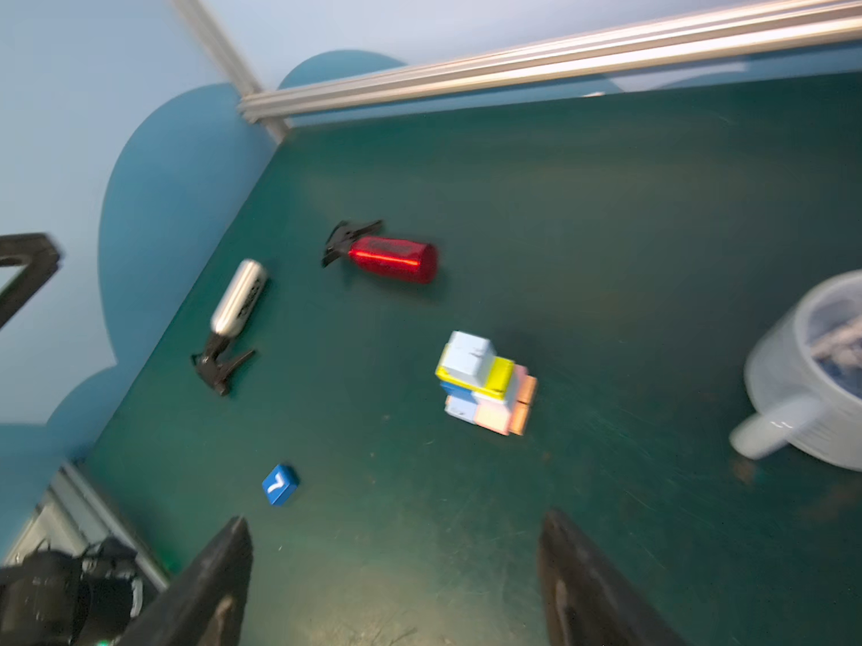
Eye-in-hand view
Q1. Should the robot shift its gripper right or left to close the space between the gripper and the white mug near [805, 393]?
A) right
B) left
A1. A

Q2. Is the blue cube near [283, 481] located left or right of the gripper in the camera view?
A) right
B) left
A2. B

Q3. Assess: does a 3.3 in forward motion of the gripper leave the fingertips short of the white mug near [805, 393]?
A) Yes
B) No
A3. A

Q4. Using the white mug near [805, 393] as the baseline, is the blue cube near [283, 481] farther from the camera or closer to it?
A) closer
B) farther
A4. B

